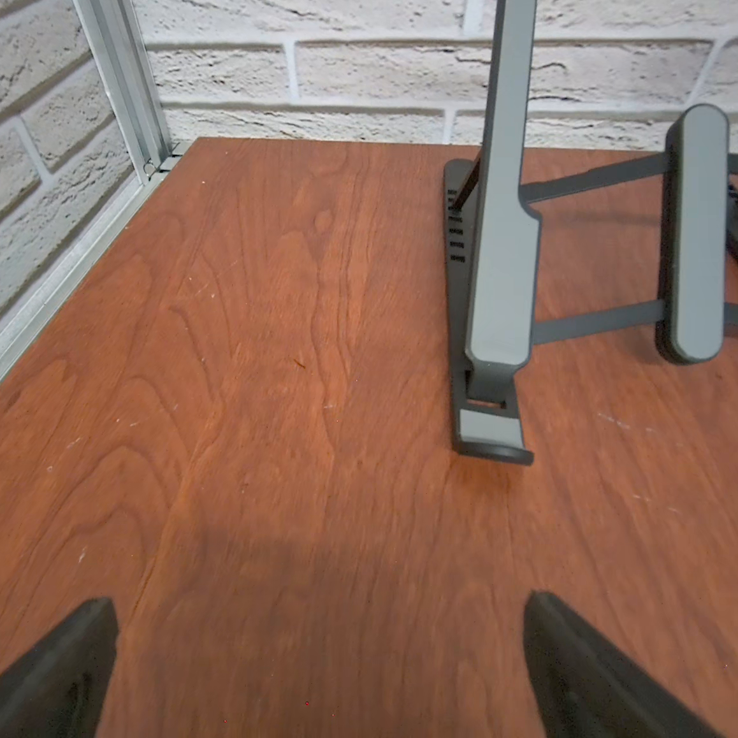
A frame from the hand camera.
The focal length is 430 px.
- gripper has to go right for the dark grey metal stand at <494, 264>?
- Yes
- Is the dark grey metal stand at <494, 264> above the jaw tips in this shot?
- Yes
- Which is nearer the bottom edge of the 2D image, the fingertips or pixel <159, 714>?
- Pixel <159, 714>
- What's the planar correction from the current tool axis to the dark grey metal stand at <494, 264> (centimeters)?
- Right 7.9 cm / up 3.8 cm
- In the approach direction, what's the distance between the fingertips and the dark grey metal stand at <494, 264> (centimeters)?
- About 13.3 cm
